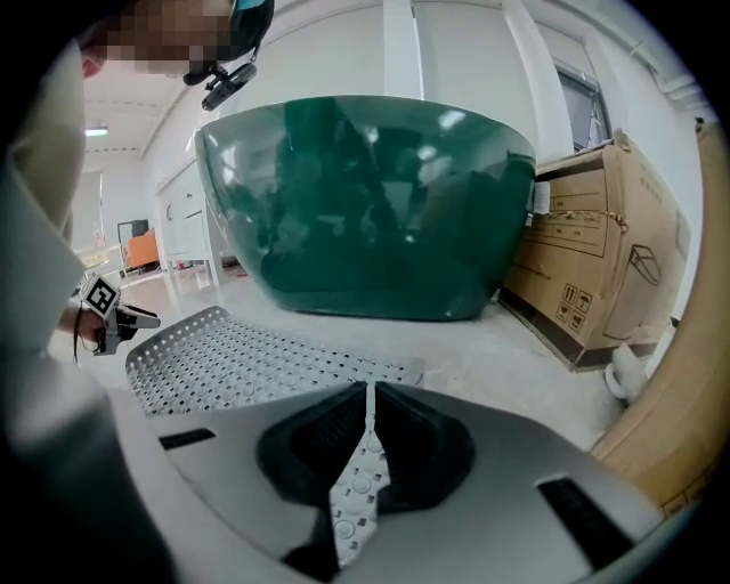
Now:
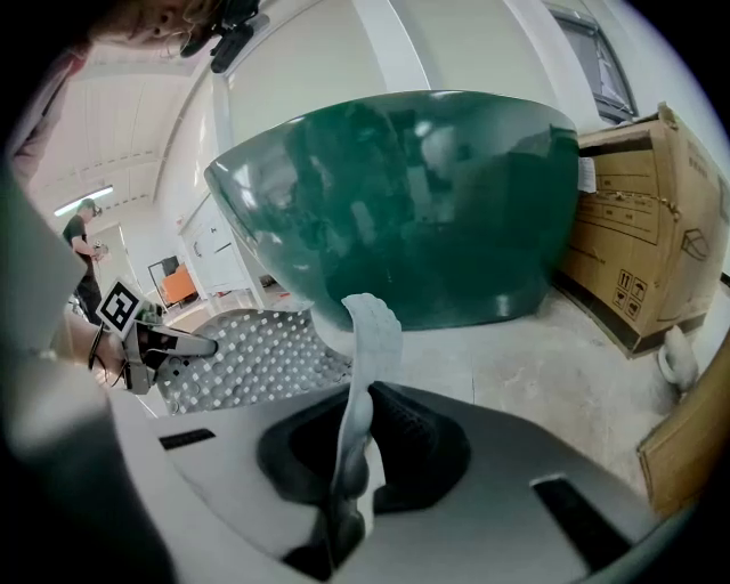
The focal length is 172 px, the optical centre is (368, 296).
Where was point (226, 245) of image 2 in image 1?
[196, 213]
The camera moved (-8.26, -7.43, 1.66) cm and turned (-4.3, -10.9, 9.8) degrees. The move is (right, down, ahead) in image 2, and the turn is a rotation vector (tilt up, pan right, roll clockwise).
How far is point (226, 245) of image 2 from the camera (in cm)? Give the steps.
Match in image 1: (196, 213)
Lens distortion: too large to triangulate
Depth by eye ≈ 79.9 cm
